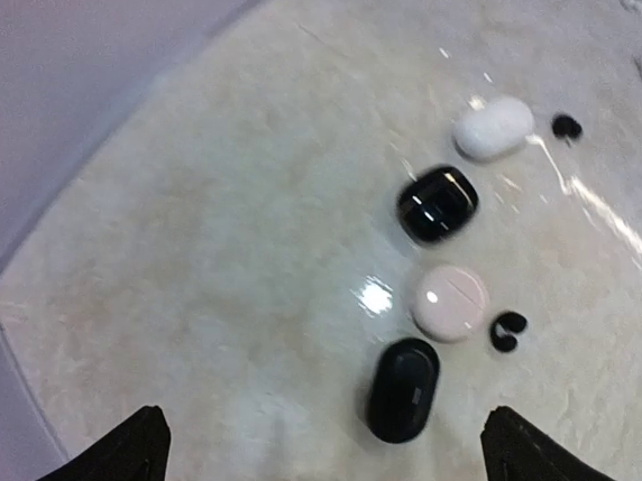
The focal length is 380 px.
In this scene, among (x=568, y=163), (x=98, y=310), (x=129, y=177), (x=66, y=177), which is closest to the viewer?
(x=568, y=163)

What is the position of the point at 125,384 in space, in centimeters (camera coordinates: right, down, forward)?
(-15.3, 11.2, 25.7)

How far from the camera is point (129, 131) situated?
0.33 m

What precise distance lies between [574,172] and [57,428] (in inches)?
19.08

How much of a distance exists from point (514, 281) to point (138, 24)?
1.260ft

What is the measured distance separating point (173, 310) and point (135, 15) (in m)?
0.27

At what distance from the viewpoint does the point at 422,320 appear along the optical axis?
226 millimetres

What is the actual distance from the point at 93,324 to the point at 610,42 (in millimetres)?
563

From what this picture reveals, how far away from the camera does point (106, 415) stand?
25.2 centimetres

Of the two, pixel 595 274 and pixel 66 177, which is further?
pixel 66 177

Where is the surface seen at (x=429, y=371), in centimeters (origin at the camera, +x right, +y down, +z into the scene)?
(6.4, 7.8, 21.2)

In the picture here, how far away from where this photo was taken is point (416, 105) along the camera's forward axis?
28.6 cm

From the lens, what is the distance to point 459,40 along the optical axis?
0.985 ft

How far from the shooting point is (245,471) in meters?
0.23

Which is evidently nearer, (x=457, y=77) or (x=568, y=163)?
(x=568, y=163)

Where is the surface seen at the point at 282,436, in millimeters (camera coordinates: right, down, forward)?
(-26, 132, 233)

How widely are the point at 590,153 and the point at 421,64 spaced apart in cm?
16.3

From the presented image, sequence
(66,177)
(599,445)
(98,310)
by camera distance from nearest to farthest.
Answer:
(599,445)
(98,310)
(66,177)

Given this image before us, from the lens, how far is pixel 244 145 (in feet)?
0.98

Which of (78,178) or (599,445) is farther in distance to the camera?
(78,178)

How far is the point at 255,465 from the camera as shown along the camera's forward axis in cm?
22.9

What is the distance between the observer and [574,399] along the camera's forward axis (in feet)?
0.69

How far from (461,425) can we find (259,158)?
24.4 cm
